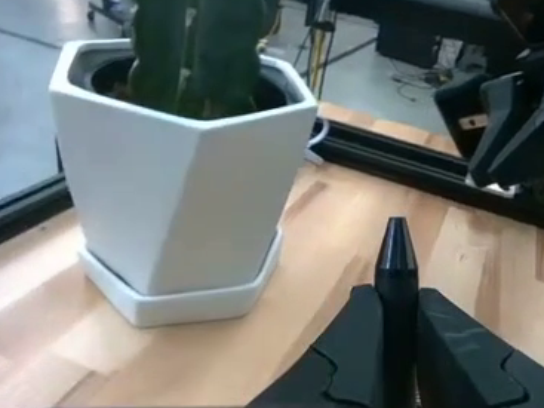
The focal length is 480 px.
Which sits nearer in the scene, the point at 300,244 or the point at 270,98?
the point at 270,98

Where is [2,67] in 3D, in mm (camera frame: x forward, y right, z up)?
(3153, -1560, 798)

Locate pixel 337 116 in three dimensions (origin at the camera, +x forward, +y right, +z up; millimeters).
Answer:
(618, 85, 112)

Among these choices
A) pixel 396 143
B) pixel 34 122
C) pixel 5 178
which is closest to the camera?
pixel 396 143

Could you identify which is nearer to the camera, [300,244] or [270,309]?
[270,309]

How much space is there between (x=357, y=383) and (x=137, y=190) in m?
0.21

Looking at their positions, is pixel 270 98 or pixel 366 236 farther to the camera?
pixel 366 236

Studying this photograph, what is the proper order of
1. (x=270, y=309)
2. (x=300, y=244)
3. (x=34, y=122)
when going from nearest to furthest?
(x=270, y=309) → (x=300, y=244) → (x=34, y=122)

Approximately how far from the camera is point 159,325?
298 millimetres

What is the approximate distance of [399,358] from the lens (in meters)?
0.09

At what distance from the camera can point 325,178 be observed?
483 mm

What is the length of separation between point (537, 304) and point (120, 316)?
0.29 metres

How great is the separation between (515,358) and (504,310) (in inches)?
11.83

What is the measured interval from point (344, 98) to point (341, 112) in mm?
2818

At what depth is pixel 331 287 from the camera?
13.42 inches

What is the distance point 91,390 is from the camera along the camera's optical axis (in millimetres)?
259

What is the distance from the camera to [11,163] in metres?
2.19

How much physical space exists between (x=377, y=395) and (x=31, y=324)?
0.28 m

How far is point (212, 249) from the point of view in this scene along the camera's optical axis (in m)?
0.28

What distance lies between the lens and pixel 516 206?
0.44 m

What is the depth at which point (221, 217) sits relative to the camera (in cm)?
26.4

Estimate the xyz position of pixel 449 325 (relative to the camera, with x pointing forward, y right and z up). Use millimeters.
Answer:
(78, 31, -21)

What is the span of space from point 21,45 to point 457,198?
12.232ft
